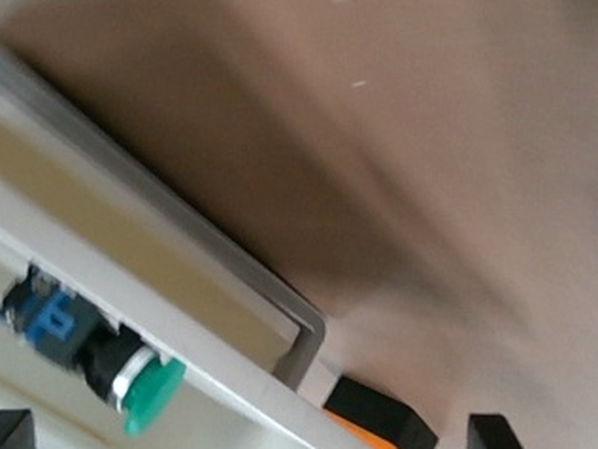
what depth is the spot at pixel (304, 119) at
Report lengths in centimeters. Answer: 26.4 cm
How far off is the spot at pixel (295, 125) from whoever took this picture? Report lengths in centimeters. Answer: 27.2 cm
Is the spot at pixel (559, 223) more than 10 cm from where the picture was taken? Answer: Yes
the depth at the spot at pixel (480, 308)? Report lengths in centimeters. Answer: 32.7 cm
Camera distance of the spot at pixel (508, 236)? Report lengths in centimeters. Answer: 25.4 cm
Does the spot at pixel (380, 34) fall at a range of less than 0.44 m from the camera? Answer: Yes
